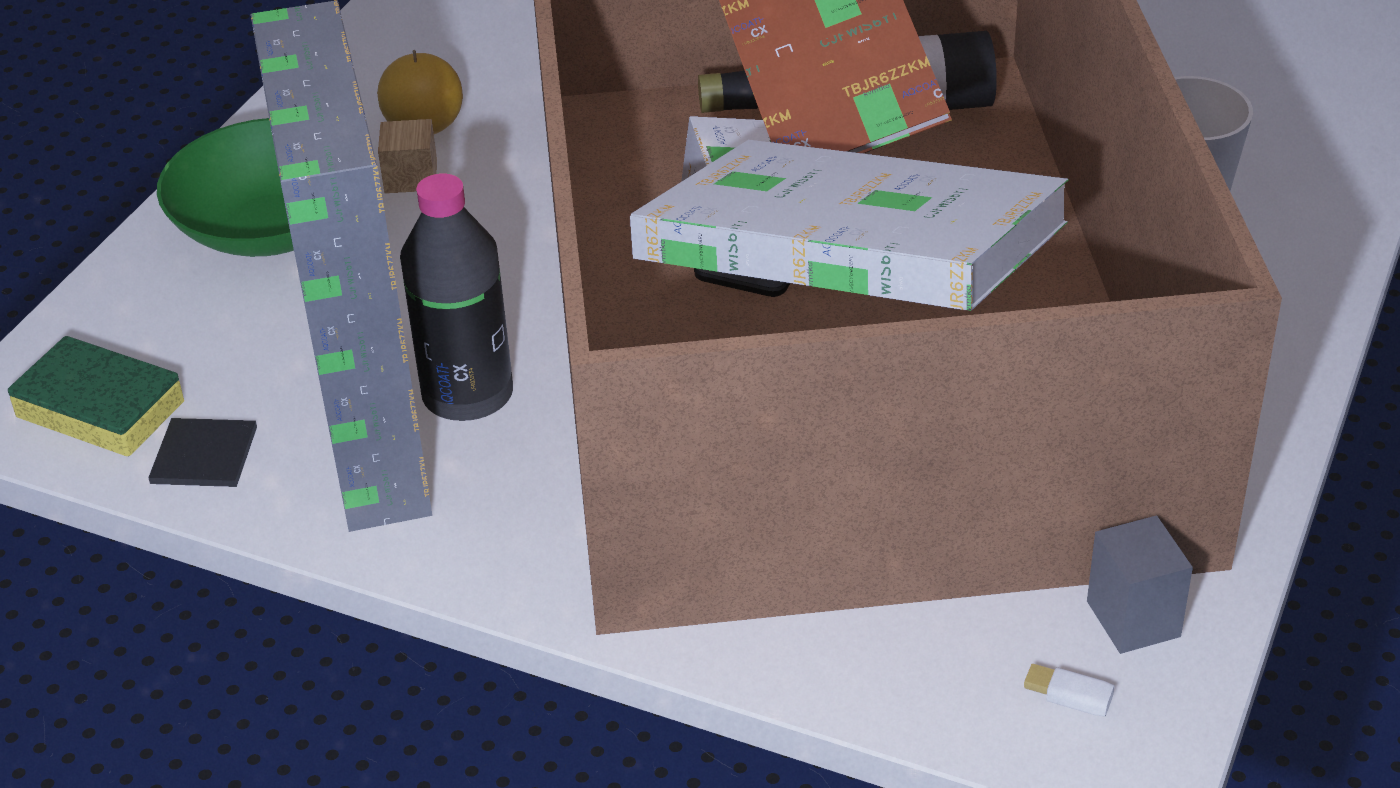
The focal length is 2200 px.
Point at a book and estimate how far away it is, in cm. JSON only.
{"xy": [853, 222], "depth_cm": 131.8}
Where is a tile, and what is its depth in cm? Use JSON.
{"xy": [203, 452], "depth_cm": 148.5}
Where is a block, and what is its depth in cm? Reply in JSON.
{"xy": [1138, 584], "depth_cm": 129.5}
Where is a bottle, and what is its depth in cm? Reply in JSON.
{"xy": [455, 306], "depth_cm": 144.2}
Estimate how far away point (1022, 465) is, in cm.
130.1
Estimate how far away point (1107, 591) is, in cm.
132.9
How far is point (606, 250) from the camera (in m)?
1.641
